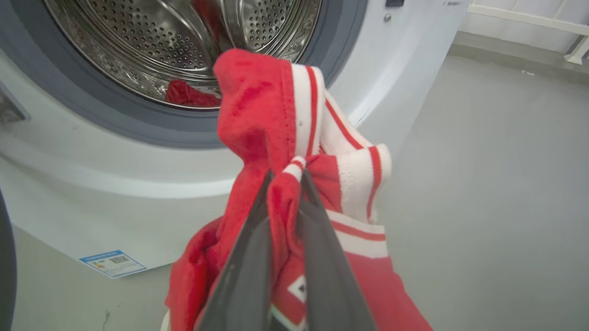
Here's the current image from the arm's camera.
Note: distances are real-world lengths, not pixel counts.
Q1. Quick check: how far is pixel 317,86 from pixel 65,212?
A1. It's about 37.8 cm.

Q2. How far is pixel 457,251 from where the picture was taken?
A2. The camera is 52.4 cm from pixel 457,251.

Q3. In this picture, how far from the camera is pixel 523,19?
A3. Around 125.1 cm.

